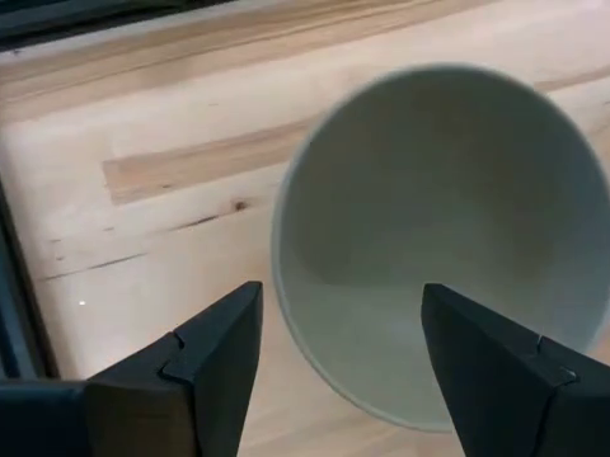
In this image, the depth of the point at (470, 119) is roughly 0.187 m.
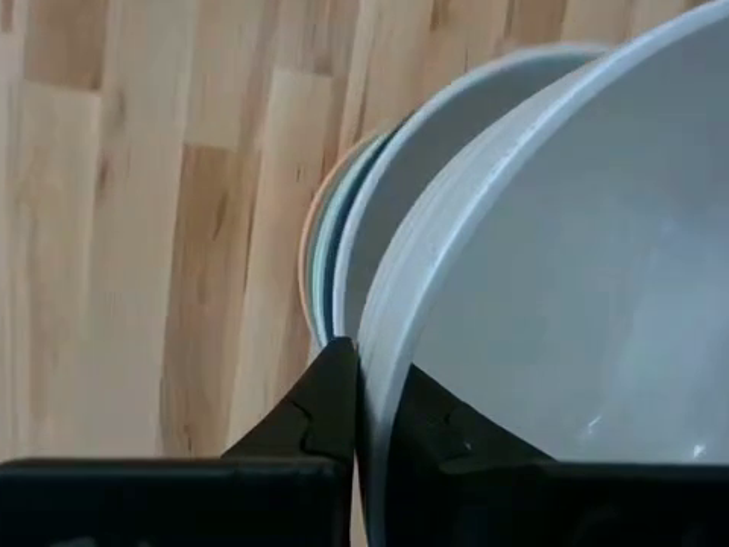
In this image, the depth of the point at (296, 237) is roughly 0.300 m.
